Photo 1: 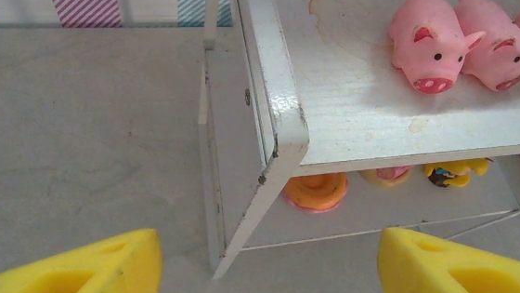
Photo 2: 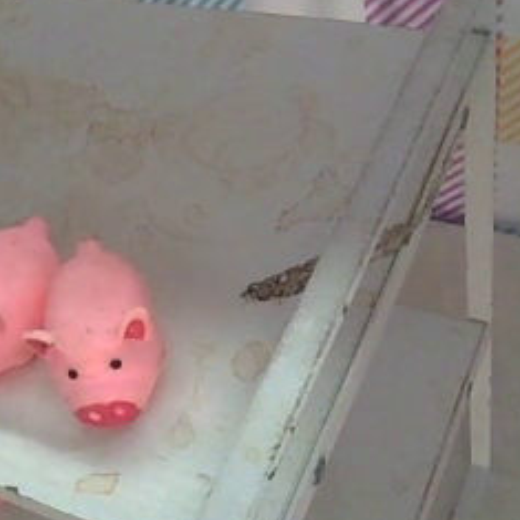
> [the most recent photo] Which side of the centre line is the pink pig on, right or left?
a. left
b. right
a
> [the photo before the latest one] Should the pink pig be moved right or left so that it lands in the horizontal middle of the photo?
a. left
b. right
a
